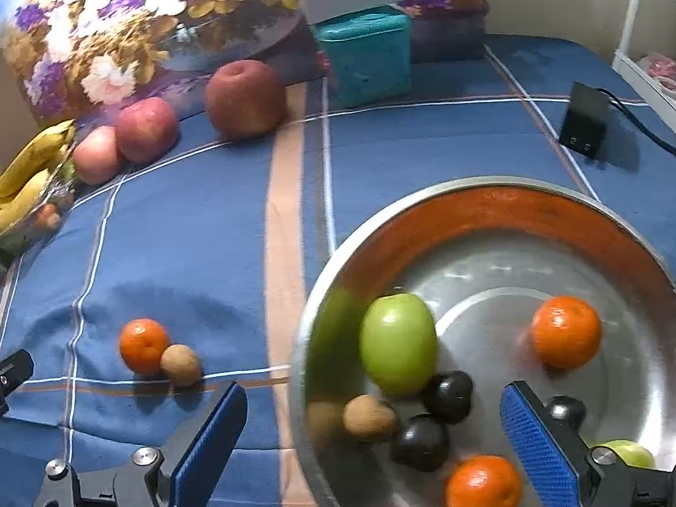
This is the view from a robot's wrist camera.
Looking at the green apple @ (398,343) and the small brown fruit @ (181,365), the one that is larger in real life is the green apple.
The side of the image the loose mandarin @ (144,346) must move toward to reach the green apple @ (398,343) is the right.
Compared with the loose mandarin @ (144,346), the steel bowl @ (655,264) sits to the right in the photo.
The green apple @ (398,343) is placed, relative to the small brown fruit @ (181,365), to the right in this shot.
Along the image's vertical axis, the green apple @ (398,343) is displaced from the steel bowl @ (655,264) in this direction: down.
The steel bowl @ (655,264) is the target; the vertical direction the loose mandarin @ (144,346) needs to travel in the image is up.
